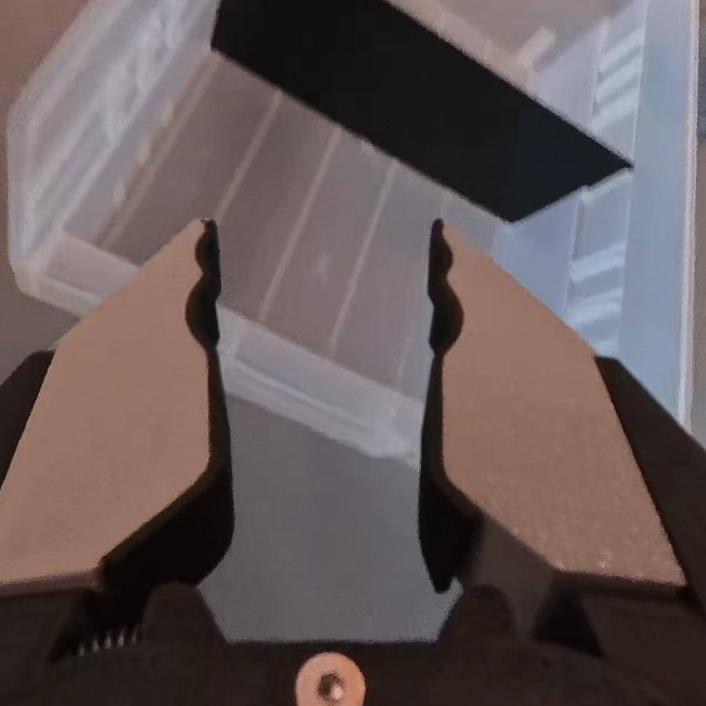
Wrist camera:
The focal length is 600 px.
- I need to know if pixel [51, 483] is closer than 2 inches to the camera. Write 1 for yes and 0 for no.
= 0
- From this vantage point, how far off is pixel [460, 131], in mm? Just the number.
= 272
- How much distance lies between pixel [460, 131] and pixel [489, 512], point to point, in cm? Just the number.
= 23.9
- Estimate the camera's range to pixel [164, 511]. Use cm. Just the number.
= 7.0
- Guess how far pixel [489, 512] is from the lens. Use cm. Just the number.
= 7.1
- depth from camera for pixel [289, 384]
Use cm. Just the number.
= 18.8
